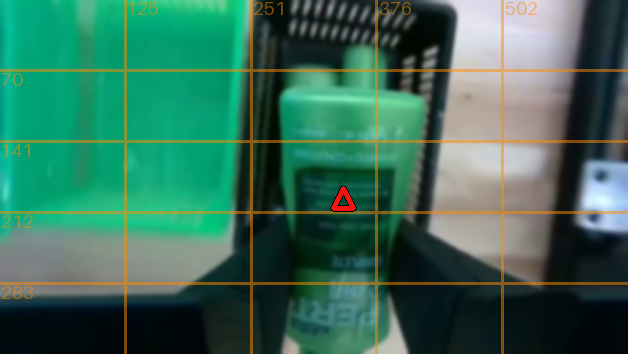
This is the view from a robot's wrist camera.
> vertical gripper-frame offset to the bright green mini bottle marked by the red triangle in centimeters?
Up 2.3 cm
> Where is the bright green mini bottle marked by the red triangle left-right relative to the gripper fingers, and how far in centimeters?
Left 0.3 cm
